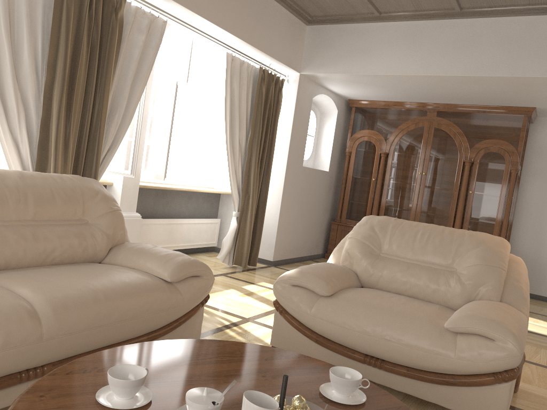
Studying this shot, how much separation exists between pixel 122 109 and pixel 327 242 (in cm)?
411

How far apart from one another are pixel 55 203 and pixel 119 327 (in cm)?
80

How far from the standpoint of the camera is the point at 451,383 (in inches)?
87.8

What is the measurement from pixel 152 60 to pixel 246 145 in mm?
1604

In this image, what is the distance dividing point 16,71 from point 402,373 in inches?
113

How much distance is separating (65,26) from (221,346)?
2.38 meters

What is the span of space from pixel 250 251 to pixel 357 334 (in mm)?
3089

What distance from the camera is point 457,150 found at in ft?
19.7

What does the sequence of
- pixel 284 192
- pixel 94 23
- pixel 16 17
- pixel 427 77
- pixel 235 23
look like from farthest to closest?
pixel 284 192, pixel 427 77, pixel 235 23, pixel 94 23, pixel 16 17

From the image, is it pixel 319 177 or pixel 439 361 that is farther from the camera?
pixel 319 177

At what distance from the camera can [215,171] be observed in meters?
6.03

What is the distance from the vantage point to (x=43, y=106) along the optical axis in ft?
9.95

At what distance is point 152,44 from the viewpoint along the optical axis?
3.81 metres

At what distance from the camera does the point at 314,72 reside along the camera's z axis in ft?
17.9

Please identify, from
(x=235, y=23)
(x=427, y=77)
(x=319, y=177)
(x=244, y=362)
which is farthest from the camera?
(x=319, y=177)

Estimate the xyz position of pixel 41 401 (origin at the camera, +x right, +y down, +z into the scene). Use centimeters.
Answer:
(-60, 51, 122)

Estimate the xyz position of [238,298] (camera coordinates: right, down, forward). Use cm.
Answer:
(-29, 79, 399)

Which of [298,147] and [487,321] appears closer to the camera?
[487,321]

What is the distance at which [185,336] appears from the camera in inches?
101

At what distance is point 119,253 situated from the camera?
8.64ft

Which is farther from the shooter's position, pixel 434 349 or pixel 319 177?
pixel 319 177

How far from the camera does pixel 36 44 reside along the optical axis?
2998 mm

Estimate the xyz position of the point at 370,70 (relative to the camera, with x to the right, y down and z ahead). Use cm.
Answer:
(105, -145, 511)
